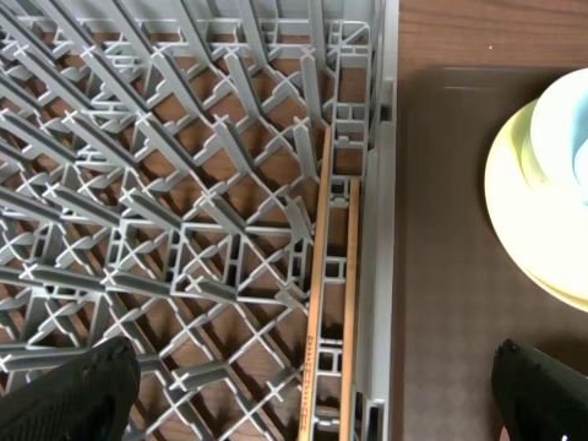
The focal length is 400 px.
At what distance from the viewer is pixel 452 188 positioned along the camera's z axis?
12.81 inches

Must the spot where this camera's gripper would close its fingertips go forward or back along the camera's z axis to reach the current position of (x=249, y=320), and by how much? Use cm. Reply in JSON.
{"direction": "forward", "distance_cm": 20.8}

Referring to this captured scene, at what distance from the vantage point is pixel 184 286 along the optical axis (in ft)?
1.041

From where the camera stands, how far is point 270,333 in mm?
307

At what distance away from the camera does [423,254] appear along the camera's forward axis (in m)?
0.312

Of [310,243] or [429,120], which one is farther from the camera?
[429,120]

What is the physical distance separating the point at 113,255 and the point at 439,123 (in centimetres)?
29.7

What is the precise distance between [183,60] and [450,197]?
27.7 cm

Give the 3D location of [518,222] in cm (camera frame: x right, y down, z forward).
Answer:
(17.8, 0.2, 30.6)

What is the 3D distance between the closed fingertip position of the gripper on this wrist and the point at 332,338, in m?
0.213

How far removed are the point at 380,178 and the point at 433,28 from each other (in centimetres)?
22.6

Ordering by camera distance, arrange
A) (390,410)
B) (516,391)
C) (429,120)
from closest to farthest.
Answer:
(516,391) → (390,410) → (429,120)

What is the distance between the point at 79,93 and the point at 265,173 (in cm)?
17.9

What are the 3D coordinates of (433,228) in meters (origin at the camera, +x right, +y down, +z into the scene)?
(0.112, 0.007, 0.317)

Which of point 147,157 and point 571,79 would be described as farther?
point 147,157

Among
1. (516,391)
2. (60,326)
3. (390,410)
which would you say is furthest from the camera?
(60,326)

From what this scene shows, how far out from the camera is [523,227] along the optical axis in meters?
0.304

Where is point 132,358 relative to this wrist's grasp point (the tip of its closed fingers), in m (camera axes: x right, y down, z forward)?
(-0.042, 0.000, 0.004)

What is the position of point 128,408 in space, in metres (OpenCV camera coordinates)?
(-0.040, 0.045, 0.097)

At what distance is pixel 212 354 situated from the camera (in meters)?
0.302

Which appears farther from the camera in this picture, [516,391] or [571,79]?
[571,79]

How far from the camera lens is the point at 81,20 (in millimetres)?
407

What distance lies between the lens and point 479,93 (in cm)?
34.7

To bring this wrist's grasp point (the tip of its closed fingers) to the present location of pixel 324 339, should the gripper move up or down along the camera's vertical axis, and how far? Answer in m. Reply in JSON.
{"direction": "down", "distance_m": 0.054}

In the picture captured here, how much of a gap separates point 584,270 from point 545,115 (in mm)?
120

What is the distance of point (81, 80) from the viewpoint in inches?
15.23

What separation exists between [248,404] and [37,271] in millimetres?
167
